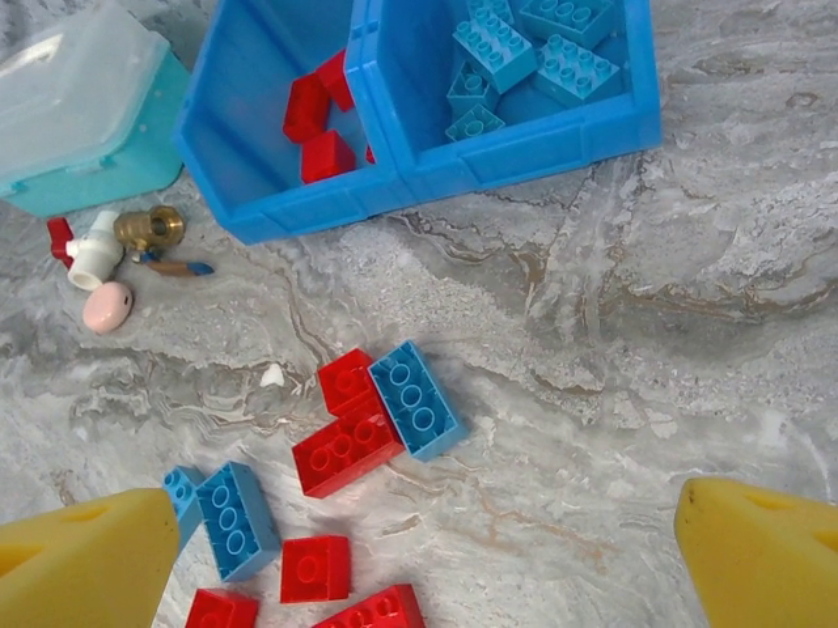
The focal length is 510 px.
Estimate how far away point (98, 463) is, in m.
0.41
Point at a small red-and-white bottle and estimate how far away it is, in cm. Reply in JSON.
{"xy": [89, 249], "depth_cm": 48.9}
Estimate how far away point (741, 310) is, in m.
0.26
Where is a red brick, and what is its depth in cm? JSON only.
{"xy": [347, 452], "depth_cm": 30.3}
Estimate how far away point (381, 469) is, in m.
0.30
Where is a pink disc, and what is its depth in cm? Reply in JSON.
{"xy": [104, 306], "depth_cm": 46.6}
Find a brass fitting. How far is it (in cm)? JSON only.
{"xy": [144, 226], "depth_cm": 46.8}
